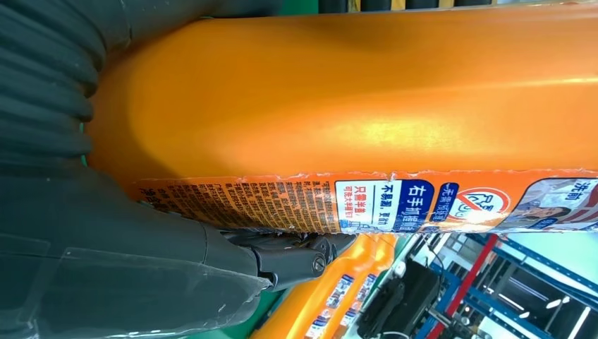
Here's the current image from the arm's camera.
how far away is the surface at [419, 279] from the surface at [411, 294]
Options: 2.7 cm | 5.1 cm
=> 5.1 cm
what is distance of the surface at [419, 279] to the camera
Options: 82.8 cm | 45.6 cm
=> 82.8 cm
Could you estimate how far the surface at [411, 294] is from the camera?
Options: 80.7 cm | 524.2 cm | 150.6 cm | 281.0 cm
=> 80.7 cm
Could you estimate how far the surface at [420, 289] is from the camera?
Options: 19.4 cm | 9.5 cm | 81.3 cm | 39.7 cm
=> 81.3 cm
